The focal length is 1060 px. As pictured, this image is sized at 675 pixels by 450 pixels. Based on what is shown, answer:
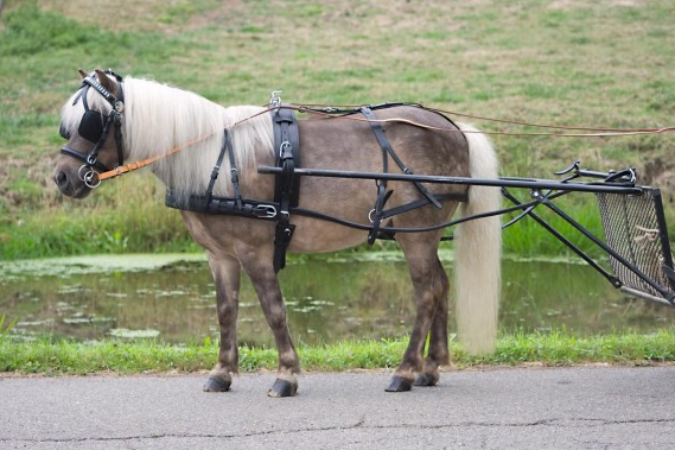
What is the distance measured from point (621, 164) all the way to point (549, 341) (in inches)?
351

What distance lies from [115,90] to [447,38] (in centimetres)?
2023

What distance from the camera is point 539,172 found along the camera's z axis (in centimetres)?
1546

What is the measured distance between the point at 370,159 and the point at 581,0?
23277 mm

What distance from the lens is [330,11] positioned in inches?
1149

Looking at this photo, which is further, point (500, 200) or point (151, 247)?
point (151, 247)

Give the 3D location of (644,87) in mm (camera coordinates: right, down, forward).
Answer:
(5674, -2541, 19544)

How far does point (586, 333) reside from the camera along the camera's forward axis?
9137mm

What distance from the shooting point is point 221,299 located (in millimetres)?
6526

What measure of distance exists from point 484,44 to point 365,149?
18775 millimetres

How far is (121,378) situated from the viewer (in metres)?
6.54

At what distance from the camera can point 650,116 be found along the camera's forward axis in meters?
17.6

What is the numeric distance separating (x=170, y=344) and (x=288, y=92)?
40.5ft

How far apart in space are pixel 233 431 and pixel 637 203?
2.71 meters

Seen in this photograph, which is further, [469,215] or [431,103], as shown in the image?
[431,103]

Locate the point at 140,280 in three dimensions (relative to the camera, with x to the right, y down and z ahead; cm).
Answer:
(-227, 64, 1218)

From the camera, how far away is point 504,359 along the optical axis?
691 cm

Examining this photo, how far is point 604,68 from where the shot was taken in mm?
21462

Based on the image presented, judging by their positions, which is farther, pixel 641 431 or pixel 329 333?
pixel 329 333

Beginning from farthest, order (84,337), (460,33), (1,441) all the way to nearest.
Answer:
1. (460,33)
2. (84,337)
3. (1,441)

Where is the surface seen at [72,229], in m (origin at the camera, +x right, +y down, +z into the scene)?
(-3.56, 0.06, 14.21)

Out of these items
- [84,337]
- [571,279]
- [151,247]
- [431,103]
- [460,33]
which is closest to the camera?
[84,337]

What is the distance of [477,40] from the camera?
2506cm
